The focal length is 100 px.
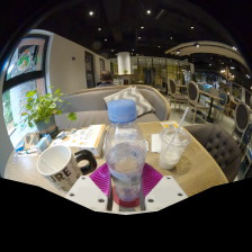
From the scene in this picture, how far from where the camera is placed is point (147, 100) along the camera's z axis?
1.26 meters

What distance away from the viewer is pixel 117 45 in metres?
3.79

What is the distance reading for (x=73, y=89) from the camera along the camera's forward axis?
90.18 inches

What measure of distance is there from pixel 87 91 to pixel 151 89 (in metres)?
0.93

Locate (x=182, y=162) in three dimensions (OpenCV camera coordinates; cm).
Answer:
(18.7, 12.4, 27.1)

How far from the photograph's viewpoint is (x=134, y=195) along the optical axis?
14.8 centimetres

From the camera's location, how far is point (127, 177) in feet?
0.34

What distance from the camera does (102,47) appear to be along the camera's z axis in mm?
3820

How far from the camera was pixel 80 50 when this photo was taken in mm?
2224

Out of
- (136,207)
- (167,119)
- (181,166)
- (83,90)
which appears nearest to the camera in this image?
(136,207)

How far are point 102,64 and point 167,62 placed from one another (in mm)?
4114

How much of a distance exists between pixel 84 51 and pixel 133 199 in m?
4.11

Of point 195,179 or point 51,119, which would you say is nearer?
point 195,179

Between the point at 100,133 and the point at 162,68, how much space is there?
6.65 metres

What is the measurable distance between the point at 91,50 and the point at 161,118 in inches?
169.43

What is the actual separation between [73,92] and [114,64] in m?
5.85

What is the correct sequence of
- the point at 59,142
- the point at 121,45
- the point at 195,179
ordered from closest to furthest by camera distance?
the point at 195,179, the point at 59,142, the point at 121,45

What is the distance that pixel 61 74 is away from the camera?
1.61m

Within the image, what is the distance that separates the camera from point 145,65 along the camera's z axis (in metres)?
5.36

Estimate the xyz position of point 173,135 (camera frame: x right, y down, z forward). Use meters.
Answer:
(0.123, 0.026, 0.235)

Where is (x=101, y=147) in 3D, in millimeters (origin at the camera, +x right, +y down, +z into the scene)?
(-90, 82, 344)

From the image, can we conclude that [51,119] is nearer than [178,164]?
No

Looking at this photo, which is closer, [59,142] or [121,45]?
[59,142]
